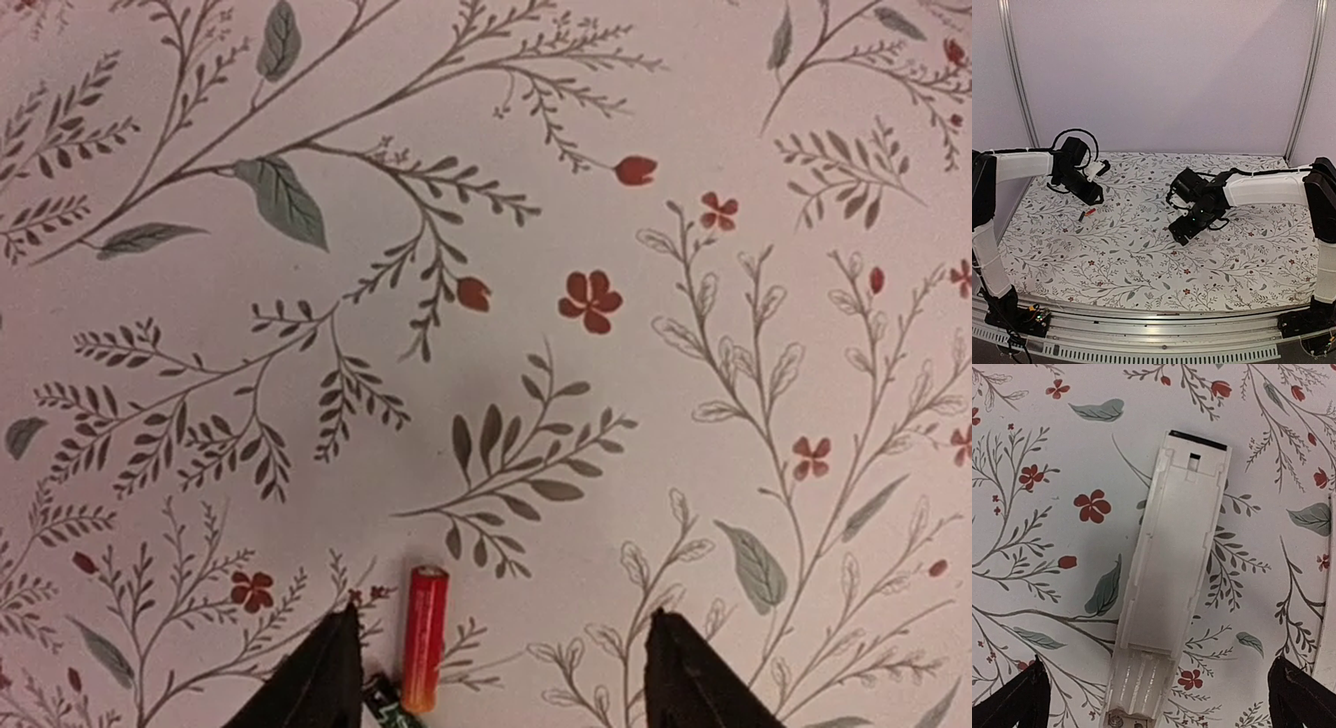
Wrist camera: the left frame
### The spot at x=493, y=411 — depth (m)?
around 0.158 m

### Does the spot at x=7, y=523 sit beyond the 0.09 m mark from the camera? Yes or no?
yes

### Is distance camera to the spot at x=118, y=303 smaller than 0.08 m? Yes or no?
no

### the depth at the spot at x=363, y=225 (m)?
around 0.160 m

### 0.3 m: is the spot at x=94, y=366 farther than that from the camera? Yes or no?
no

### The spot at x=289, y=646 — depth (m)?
around 0.159 m

